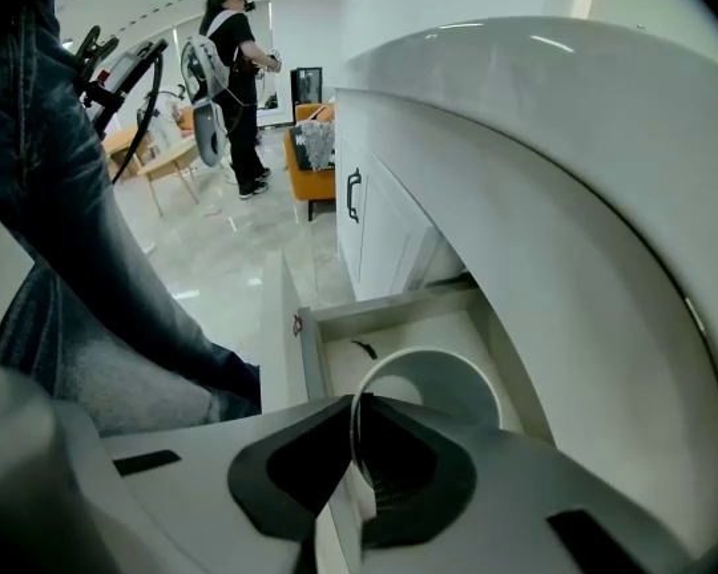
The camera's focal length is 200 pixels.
What's the depth to the white cup at (447,380) (cm)? Roughly is fine.
12 centimetres
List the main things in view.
Gripper, cup, open drawer, white cabinet, orange chair, wooden tables, two people
What depth does the camera see the spot at pixel (431,314) at (cm)? Roughly is fine.
26 centimetres
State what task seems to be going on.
A gripper seems to be placing a cup into an open drawer or taking it out.
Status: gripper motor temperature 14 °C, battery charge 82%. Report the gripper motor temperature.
14 °C
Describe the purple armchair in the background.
The armchair in the background is orange, not purple.
